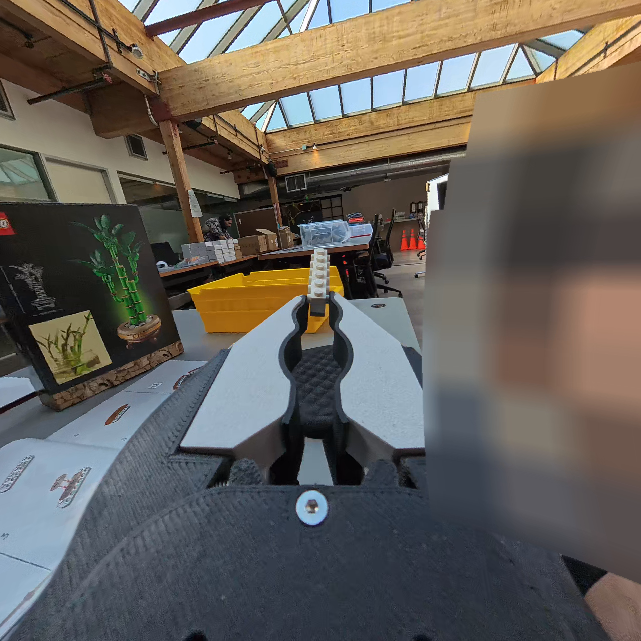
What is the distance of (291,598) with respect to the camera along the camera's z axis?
0.040m

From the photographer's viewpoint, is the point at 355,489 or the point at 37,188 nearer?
the point at 355,489

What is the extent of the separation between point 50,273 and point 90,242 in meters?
0.066

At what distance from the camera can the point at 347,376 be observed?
83 mm

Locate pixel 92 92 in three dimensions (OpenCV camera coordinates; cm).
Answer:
(-353.0, -353.0, 416.6)

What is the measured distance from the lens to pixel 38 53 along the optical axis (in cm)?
329.0

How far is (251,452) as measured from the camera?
6.6 cm

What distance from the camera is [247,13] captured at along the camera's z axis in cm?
483.2

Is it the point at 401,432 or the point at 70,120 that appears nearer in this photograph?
the point at 401,432

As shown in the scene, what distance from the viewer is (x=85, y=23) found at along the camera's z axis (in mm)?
2972

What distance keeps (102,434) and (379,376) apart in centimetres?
35.9

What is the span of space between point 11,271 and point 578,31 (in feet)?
27.947

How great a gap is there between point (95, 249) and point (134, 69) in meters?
5.044

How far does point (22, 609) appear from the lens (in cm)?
15.7

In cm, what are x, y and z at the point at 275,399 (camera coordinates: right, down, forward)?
(-1.3, 2.2, 7.6)

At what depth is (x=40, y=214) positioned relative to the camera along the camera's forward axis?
1.110 ft

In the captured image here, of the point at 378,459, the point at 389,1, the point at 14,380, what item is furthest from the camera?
the point at 389,1
